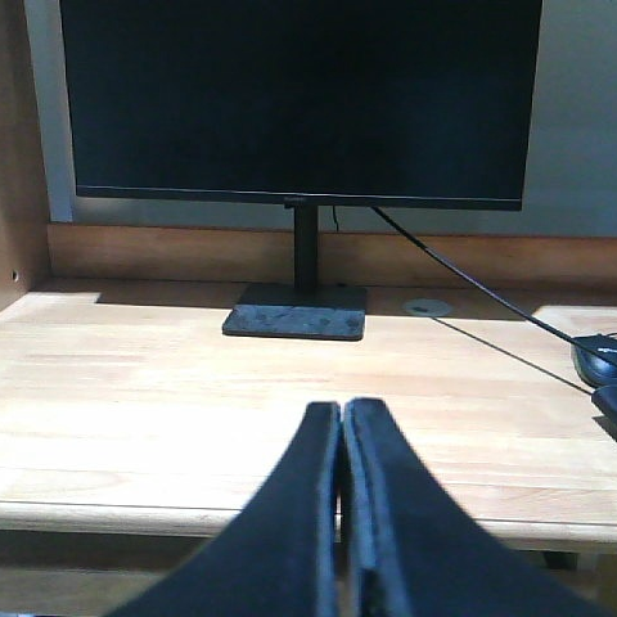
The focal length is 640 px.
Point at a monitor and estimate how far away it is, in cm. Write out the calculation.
Pixel: (300, 98)
Opposite edges: (75, 170), (525, 170)
Size in the image = 525 - 75 = 450 px
Real size ~ 53.1 cm
Depth = focal length * real size / size in the image = 640 * 53.1 / 450 = 75.5 cm
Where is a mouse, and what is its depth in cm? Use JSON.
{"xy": [606, 359], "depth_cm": 63.0}
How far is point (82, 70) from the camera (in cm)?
73.4
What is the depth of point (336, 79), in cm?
72.6
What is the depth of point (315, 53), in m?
0.719
